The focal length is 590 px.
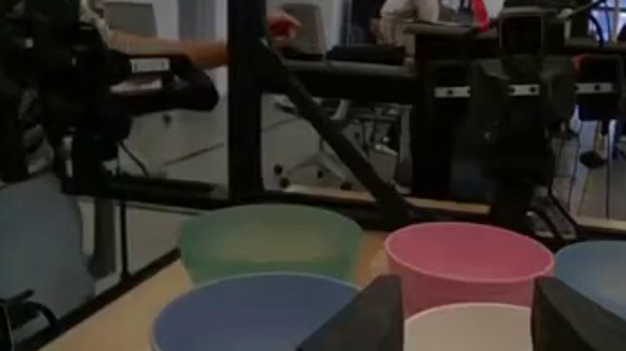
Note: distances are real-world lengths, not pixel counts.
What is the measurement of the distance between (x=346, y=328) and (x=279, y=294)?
1.226 feet

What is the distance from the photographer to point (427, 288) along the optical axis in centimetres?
45.9

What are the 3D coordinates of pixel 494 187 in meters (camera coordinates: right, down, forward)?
(0.234, 0.015, 0.736)

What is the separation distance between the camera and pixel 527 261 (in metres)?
0.52

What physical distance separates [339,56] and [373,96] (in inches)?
5.05

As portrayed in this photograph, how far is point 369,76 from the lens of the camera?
1.15m

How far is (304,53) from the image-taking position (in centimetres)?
115.3

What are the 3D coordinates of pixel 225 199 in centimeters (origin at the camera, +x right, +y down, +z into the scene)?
(-11.6, 3.4, 83.5)

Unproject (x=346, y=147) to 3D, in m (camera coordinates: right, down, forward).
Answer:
(0.045, -0.036, 0.767)

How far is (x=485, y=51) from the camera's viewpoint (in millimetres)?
1042

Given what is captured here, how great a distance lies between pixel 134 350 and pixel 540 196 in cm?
53.1

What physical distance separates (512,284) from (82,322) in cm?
35.9

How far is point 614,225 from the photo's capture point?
82.3 cm

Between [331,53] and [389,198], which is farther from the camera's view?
[331,53]

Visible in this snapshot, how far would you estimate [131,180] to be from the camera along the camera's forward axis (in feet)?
2.96

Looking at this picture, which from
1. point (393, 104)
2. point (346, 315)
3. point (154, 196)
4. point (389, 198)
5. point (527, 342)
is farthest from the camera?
point (393, 104)

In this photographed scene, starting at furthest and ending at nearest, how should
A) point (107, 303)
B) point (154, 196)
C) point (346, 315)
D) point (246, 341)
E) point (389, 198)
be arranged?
point (154, 196) > point (389, 198) > point (107, 303) > point (246, 341) > point (346, 315)

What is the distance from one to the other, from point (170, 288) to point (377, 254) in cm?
23.6

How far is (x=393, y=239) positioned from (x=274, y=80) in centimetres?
30.6

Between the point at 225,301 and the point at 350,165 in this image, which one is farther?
the point at 350,165

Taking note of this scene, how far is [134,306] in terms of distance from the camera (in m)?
0.55

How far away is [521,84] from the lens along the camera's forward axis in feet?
1.83

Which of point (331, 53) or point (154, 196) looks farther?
point (331, 53)
